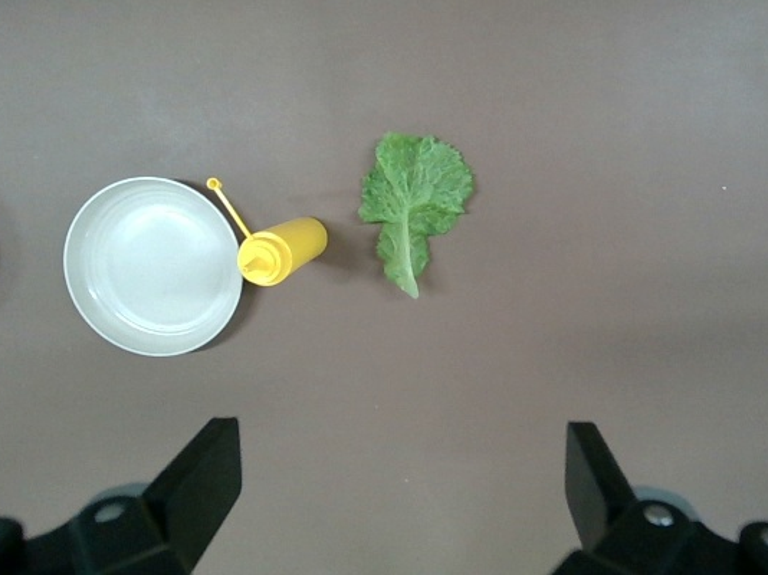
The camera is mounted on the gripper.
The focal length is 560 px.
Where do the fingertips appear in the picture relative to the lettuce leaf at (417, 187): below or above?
The fingertips appear below the lettuce leaf at (417, 187) in the picture.
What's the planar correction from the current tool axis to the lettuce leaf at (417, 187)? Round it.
1 centimeter to the left, then 6 centimeters up.
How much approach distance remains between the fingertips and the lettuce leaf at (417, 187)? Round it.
43 centimeters.
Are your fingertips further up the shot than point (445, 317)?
No.
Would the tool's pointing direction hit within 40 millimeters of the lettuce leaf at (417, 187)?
No.
